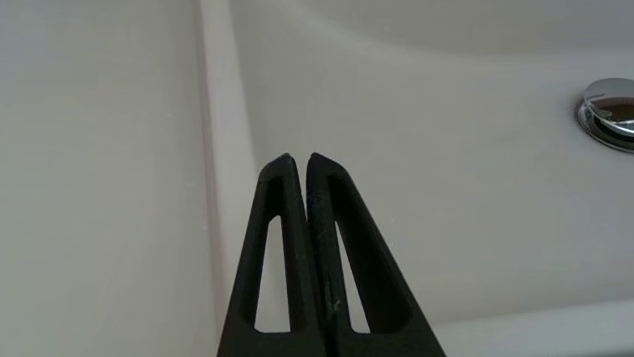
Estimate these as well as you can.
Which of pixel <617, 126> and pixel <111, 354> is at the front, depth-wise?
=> pixel <111, 354>
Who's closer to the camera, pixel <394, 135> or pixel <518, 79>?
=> pixel <394, 135>
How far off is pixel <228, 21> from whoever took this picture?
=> 0.255 metres
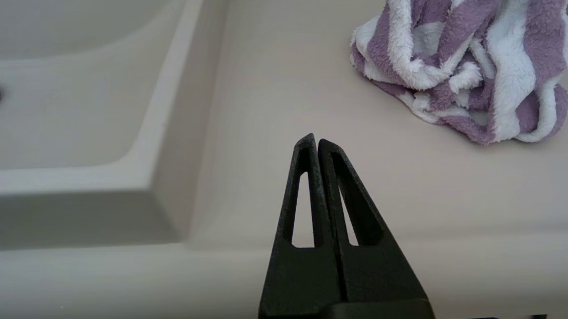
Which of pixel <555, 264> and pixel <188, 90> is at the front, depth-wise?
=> pixel <555, 264>
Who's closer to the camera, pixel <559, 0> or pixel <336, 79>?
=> pixel <559, 0>
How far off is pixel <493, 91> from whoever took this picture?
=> 0.203 metres
